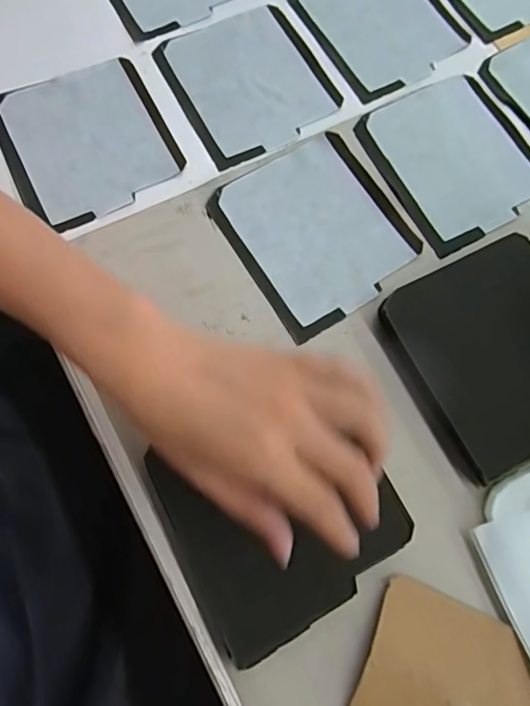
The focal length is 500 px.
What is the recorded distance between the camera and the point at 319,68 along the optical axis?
1.371ft

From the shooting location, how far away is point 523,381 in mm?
377

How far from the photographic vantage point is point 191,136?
0.382m

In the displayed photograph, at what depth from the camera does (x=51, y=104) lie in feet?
1.228

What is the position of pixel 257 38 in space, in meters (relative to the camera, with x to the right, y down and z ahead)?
(-0.007, -0.280, 0.418)

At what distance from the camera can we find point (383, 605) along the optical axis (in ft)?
1.091

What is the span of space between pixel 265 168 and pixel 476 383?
22.3 cm

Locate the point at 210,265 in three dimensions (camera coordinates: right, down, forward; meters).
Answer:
(-0.042, -0.067, 0.369)

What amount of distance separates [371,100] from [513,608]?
14.97 inches

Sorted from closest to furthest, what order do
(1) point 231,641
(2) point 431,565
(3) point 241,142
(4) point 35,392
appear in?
(1) point 231,641, (2) point 431,565, (3) point 241,142, (4) point 35,392

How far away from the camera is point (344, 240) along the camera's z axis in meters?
0.388

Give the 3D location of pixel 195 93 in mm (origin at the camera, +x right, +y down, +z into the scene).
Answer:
(-58, -218, 393)

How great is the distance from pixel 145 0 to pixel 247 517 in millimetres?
429

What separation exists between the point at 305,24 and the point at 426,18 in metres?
0.111

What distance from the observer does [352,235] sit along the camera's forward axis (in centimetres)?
39.0

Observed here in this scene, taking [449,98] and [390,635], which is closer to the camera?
[390,635]

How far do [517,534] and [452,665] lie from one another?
8.7cm

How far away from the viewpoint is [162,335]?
0.255m

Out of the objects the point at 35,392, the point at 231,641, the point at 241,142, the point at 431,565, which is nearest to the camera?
the point at 231,641

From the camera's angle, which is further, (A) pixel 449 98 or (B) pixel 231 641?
(A) pixel 449 98

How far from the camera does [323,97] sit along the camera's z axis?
16.17 inches

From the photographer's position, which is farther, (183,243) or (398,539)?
(183,243)

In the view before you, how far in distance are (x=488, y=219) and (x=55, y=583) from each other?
453 millimetres
